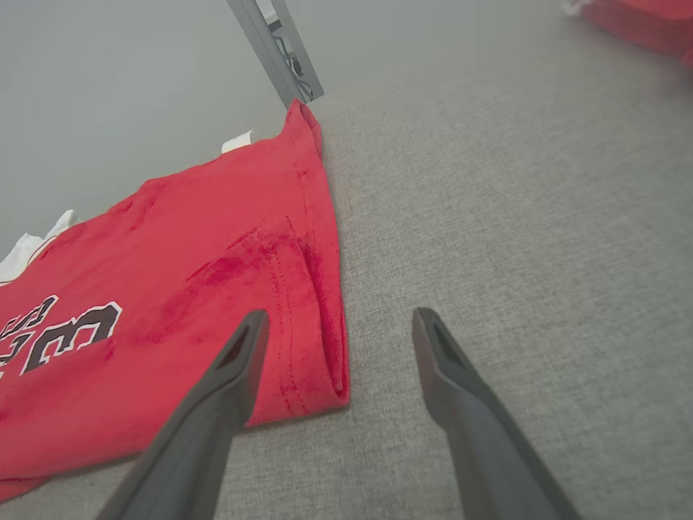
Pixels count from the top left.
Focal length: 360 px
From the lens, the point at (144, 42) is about 516 mm away.
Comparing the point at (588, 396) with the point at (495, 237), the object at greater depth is the point at (495, 237).
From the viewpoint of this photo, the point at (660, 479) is 82 mm away.
